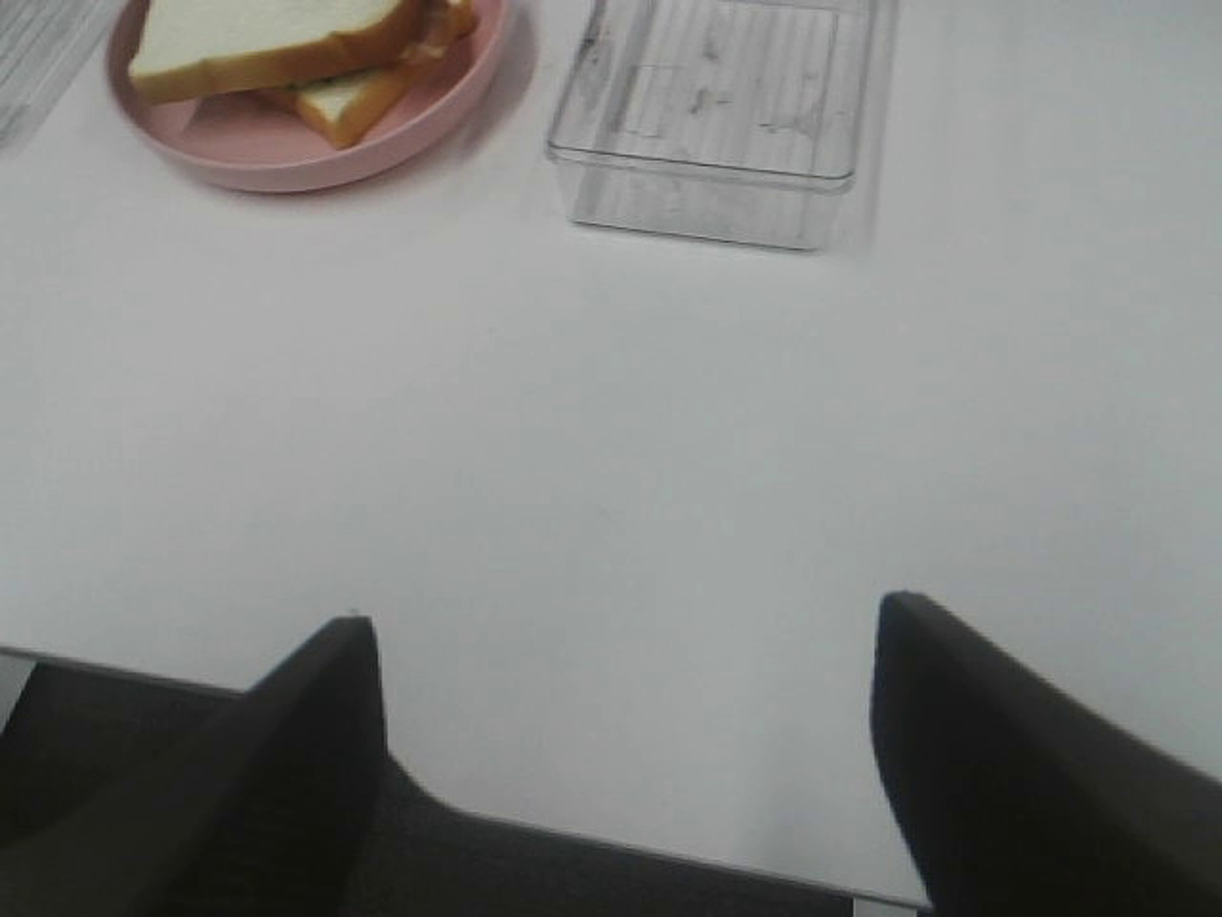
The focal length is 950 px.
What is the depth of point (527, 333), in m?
0.416
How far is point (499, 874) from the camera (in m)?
0.311
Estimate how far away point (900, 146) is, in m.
0.465
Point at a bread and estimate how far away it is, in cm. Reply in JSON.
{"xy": [201, 46], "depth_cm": 44.5}
